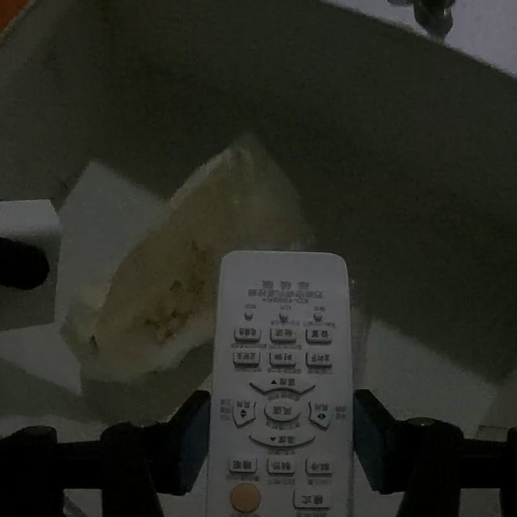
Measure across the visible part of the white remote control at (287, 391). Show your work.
True size ≈ 4.4 cm
Edge pixels: (212, 390), (351, 393)
Size in the image = √((351 − 212)² + (393 − 390)²) = 139 px
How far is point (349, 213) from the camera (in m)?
0.304
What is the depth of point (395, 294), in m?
0.290
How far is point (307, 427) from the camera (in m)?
0.146
